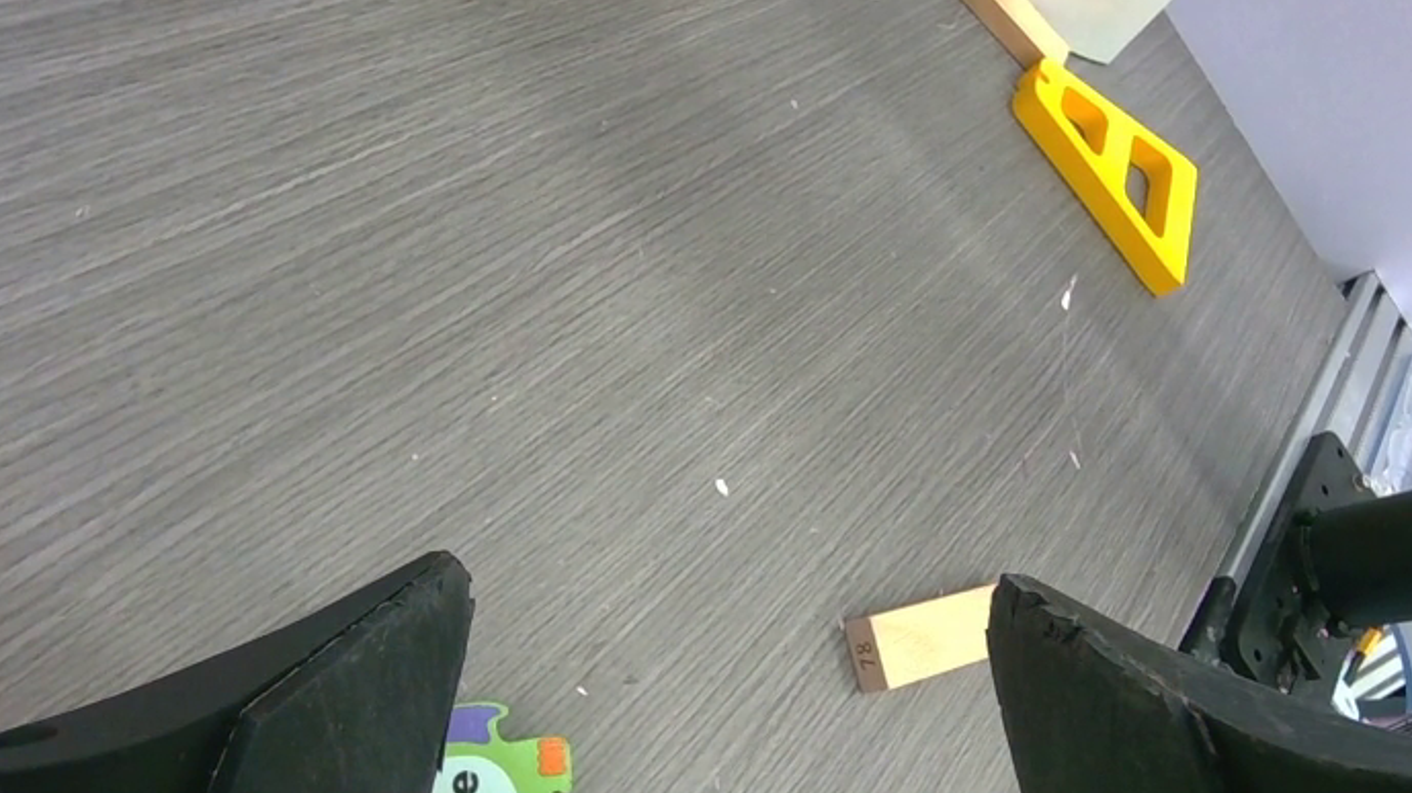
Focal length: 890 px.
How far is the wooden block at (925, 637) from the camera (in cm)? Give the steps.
True span ~ 2.4 cm
Opposite edges: (917, 605), (935, 674)
Apparent span = sqrt((935 - 917)**2 + (674 - 605)**2) = 71 px
Depth = focal length * true span / apparent span = 890 * 2.4 / 71 = 30.1 cm
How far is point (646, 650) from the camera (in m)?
0.259
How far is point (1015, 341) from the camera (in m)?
0.395
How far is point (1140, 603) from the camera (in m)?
0.390
